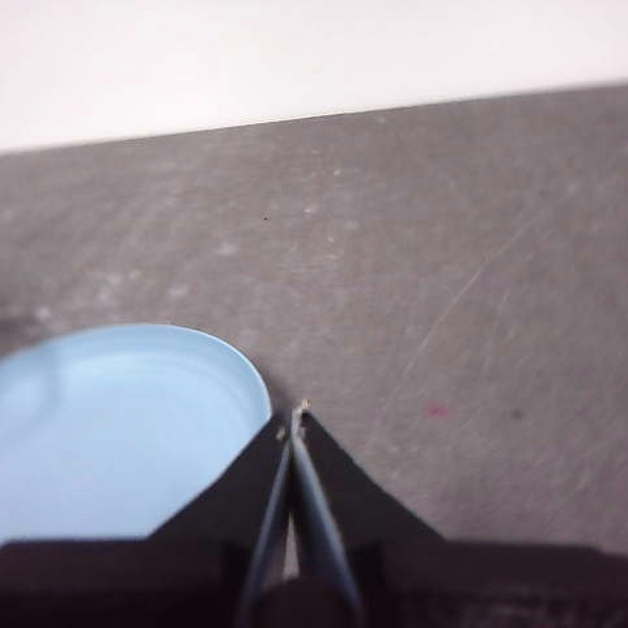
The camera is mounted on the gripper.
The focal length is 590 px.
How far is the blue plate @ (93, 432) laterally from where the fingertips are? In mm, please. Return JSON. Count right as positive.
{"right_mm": -107}

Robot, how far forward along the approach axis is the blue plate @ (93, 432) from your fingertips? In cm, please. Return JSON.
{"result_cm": 15.9}

